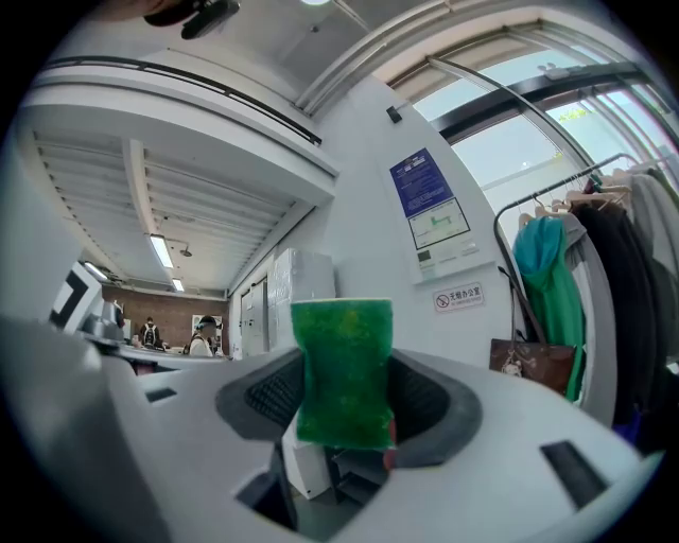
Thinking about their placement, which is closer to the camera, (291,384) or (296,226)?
(291,384)

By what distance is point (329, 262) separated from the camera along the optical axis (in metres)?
1.227

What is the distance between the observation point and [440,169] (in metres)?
0.775

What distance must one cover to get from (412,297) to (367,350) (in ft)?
2.792

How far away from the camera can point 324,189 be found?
4.706 ft

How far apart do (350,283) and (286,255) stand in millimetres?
501

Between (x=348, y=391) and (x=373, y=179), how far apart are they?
1.382 m

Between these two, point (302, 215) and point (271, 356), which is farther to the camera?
point (302, 215)

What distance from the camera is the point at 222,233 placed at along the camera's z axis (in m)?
2.191

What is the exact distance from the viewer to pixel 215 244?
2424 millimetres

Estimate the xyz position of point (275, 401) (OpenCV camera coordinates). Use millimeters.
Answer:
(-36, 68, 65)

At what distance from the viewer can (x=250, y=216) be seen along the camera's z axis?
1992 millimetres

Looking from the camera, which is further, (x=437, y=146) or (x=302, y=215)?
(x=302, y=215)

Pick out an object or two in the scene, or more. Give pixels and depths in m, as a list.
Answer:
- green scrubber [342, 371]: 0.087 m

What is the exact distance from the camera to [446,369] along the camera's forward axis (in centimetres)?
6.5

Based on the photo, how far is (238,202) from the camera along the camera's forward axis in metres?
1.684

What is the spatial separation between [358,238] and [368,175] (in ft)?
1.845

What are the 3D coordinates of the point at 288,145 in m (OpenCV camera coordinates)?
(-0.504, -1.118, 1.182)
